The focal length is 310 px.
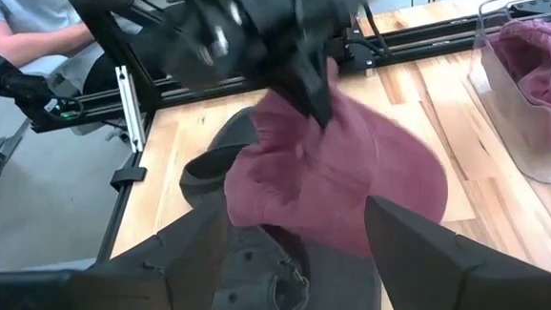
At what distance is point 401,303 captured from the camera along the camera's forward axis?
3.31 inches

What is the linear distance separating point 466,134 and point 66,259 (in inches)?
65.12

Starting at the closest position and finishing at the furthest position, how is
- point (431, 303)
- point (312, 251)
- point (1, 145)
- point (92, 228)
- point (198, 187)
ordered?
point (431, 303)
point (312, 251)
point (198, 187)
point (92, 228)
point (1, 145)

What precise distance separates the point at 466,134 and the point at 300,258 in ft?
0.956

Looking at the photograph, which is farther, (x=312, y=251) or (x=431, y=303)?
(x=312, y=251)

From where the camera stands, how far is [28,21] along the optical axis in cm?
115.0

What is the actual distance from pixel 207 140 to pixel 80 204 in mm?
1444

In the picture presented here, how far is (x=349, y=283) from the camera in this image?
0.326 m

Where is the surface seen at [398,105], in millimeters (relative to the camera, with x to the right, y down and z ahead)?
(195, -78, 490)

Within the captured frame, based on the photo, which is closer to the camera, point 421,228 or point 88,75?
point 421,228

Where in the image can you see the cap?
(349, 177)

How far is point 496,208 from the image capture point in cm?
35.7

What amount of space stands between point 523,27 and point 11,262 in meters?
2.023

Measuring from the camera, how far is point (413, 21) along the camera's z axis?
0.625 meters

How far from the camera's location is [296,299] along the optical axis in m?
0.317

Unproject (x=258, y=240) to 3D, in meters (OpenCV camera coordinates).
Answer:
(-0.020, 0.103, 0.370)

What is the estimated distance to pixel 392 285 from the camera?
8.9 cm

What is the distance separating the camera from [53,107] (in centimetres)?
64.3
